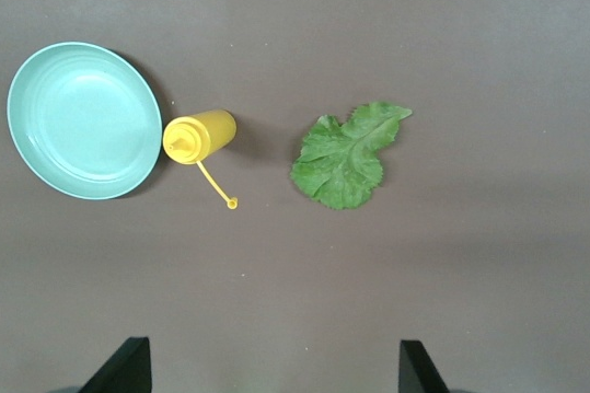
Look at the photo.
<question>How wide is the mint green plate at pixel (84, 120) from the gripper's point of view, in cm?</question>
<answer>19.8 cm</answer>
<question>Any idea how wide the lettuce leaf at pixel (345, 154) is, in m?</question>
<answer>0.102 m</answer>
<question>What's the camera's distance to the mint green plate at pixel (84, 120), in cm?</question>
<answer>55.2 cm</answer>
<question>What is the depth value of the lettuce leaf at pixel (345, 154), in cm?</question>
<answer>54.5 cm</answer>
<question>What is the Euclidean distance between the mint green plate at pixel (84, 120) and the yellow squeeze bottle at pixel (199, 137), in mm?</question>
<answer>241 mm</answer>
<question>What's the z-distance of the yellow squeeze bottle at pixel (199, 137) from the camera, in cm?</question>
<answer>40.6 cm</answer>
